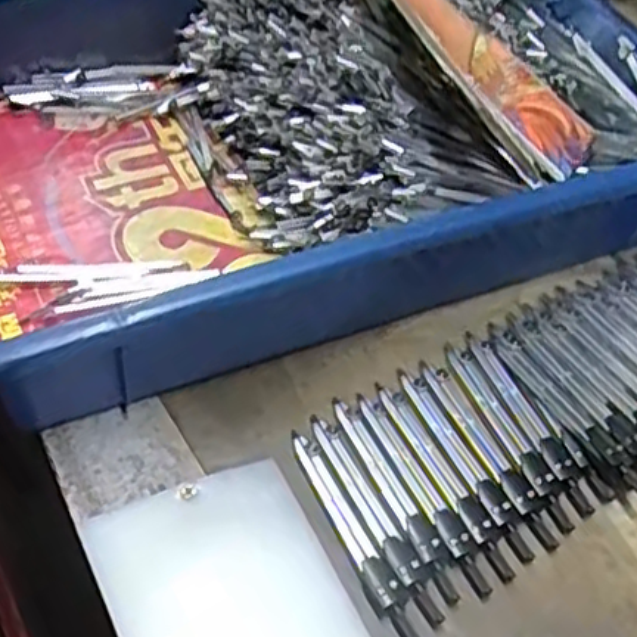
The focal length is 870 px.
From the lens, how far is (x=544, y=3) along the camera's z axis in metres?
0.572

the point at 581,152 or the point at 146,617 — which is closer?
the point at 146,617

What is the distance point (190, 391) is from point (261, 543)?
0.097 m

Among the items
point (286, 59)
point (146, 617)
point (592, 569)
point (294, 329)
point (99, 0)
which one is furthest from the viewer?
point (99, 0)

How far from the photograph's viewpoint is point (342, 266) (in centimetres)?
40.4

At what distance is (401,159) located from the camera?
0.442 metres

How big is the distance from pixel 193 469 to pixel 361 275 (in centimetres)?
12.2

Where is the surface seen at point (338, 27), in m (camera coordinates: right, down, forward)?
(0.010, -0.154, 0.478)

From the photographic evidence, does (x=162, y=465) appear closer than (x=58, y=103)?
Yes

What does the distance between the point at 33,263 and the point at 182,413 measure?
0.125 meters

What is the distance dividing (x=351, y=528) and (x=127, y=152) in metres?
0.286

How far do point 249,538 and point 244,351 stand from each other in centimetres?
10.1

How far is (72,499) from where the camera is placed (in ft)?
1.264

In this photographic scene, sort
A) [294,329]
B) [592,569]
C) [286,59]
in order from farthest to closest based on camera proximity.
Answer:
[286,59], [294,329], [592,569]

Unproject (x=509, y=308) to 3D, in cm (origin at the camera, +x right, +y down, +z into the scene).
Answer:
(10.5, -0.5, 48.3)

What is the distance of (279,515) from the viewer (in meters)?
0.381

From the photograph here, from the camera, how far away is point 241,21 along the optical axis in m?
0.528

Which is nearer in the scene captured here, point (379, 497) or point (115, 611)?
point (115, 611)

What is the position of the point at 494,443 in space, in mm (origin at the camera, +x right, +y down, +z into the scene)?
(85, 61, 419)

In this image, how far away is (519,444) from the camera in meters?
0.418

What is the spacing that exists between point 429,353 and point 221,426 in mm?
116

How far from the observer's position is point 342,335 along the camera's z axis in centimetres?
46.1

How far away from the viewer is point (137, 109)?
562 mm
